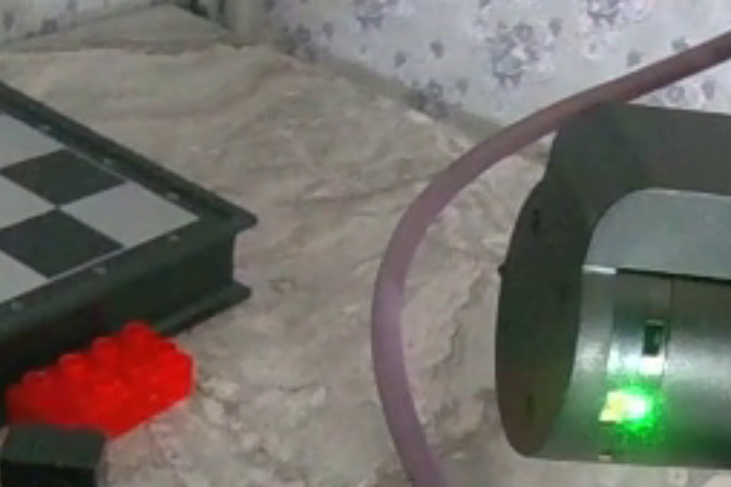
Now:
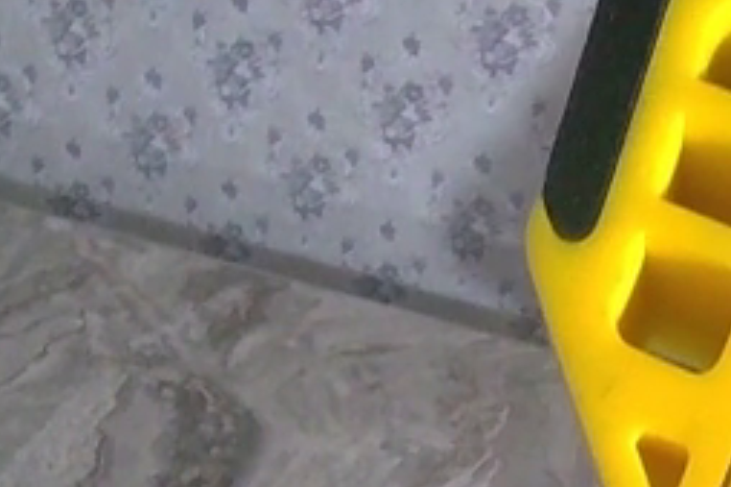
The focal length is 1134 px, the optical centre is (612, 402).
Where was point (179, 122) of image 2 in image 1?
[543, 34]
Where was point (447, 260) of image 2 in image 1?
out of view
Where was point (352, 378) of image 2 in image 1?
hidden
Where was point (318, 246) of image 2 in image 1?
hidden
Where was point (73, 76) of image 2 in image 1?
out of view
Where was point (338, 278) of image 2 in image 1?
hidden
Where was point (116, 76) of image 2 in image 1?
out of view
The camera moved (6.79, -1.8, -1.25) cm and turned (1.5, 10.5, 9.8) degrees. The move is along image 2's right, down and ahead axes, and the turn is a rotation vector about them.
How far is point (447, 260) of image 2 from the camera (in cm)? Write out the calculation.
Same point in image 1: out of view, so can't triangulate
Depth by eye ≈ 79.1 cm
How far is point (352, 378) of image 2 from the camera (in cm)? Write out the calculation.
Same point in image 1: hidden, so can't triangulate
Depth by eye ≈ 63.9 cm
